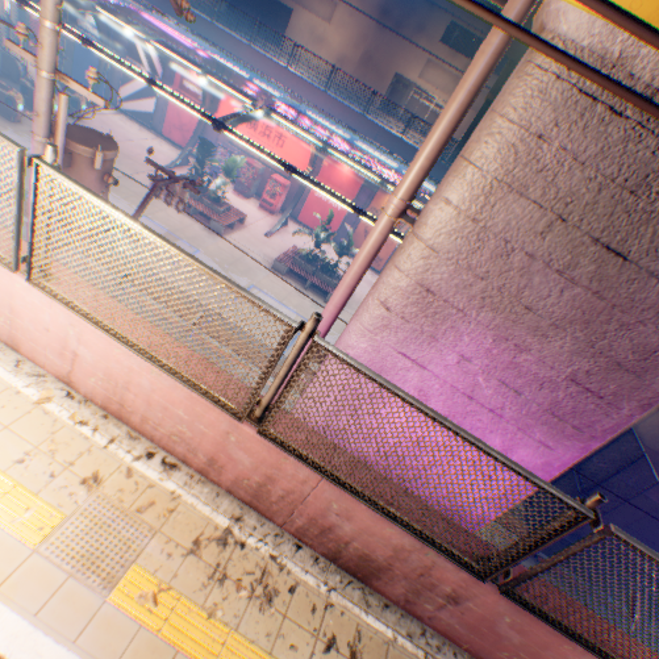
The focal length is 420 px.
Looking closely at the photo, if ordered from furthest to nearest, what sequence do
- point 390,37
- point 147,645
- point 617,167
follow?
1. point 390,37
2. point 617,167
3. point 147,645

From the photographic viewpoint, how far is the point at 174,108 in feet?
86.1

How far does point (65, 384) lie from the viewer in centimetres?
427

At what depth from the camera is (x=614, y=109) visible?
3468 millimetres

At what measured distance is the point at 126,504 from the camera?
3.71 meters

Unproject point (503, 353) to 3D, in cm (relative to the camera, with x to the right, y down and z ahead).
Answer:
(180, 26, 453)

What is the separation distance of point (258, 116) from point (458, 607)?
14.7 metres

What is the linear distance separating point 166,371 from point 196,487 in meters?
1.33

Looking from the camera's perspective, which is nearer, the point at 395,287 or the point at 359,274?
the point at 395,287

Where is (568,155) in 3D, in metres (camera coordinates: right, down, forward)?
(1.95, -1.41, 3.67)

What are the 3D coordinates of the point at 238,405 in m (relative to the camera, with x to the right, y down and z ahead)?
(-0.81, 0.68, 3.63)

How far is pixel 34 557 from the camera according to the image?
3.08m

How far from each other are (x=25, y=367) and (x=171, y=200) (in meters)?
6.13

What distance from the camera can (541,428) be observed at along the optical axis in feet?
15.7

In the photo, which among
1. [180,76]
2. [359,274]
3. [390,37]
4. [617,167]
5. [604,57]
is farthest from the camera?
[390,37]

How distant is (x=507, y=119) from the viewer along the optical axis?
3.72 m

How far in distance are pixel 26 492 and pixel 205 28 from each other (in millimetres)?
27875

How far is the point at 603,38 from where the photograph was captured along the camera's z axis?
3.30 metres

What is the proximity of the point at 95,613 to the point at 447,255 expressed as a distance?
4314 millimetres

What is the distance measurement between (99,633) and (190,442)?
165 centimetres

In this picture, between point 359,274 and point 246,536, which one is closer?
point 246,536

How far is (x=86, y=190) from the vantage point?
312 cm

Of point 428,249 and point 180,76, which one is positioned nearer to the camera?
point 428,249
